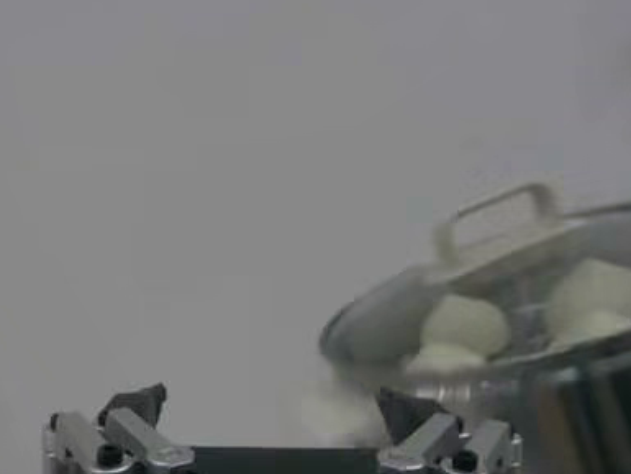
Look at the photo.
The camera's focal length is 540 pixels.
Please verify whether the lens is less than 24 cm from the point at (200, 9). Answer: nope
What is the true 3D distance from the point at (364, 237) to the point at (86, 122)? Answer: 31.1 cm
Tell me the distance between the point at (184, 112) and the point at (192, 302). Answer: 19.7 cm
